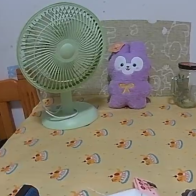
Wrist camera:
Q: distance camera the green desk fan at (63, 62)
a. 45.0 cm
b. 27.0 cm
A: a. 45.0 cm
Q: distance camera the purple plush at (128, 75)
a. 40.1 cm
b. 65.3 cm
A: b. 65.3 cm
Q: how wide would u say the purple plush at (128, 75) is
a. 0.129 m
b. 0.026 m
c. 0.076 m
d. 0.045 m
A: a. 0.129 m
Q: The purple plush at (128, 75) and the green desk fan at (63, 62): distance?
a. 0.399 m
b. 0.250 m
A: b. 0.250 m
